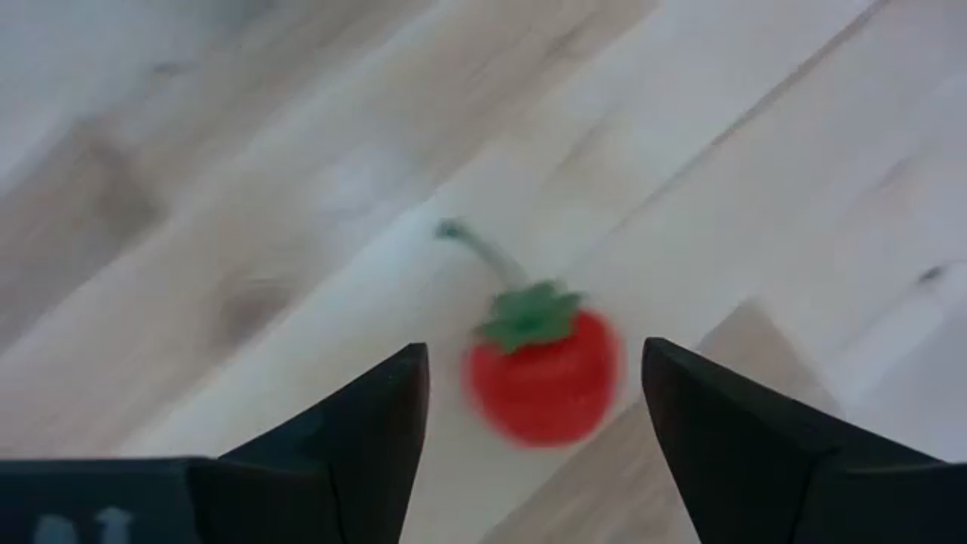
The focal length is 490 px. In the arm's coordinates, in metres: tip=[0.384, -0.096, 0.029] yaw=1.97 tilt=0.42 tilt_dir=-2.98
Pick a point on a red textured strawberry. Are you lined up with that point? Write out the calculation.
Red textured strawberry: at (541, 360)
Spot straight below the gripper: (529, 358)
Gap right in the picture ≈ 0.003 m
Gap up in the picture ≈ -0.001 m
Picture right, in the arm's axes = (cos(yaw), sin(yaw)) = (cos(1.97), sin(1.97)) = (-0.389, 0.921)
Picture up, in the arm's axes = (-sin(yaw), cos(yaw)) = (-0.921, -0.389)
Move = gap right × picture right + gap up × picture up = 0.003 × (-0.389, 0.921) + (-0.001) × (-0.921, -0.389) = (0.000, 0.003) m
Goal = tip + move = (0.384, -0.096) + (0.000, 0.003) = (0.384, -0.093) m
Distance to move = √(0.000² + 0.003²) = 0.003 m
Lined up (within 0.02 m)? 0.003 < 0.02, so yes
